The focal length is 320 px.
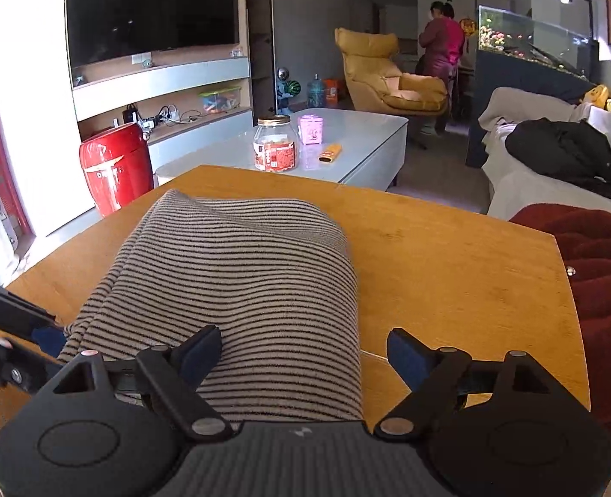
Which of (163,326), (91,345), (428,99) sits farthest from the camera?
(428,99)

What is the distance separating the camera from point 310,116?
3.229 feet

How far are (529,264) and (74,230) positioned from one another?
195.1 centimetres

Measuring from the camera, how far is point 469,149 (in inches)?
76.45

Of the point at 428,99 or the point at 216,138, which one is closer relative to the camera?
the point at 428,99

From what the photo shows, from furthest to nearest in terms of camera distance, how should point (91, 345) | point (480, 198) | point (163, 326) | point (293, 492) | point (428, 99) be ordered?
point (428, 99) > point (480, 198) > point (163, 326) > point (91, 345) > point (293, 492)

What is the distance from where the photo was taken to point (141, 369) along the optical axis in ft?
0.23

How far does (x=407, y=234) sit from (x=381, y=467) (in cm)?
30.3

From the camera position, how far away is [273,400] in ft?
0.34

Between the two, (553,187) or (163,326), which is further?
(553,187)

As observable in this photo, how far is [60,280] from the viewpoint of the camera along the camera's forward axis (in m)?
0.27

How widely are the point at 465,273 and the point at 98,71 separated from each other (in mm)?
2192

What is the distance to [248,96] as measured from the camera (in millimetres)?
2612

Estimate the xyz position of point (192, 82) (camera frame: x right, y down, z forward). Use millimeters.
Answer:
(-851, -1272, 2089)

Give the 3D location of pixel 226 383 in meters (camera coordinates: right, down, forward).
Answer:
(-0.029, 0.050, 0.109)

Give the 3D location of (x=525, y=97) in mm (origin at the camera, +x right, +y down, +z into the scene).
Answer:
(1345, -932, 1450)

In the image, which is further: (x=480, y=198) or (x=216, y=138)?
(x=216, y=138)

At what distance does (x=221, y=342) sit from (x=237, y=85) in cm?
292.8

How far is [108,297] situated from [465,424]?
5.59 inches

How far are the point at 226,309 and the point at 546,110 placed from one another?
2.11 metres

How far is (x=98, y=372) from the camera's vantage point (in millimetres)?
64

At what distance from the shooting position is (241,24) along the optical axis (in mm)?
2238

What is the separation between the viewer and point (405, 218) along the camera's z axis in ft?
1.15
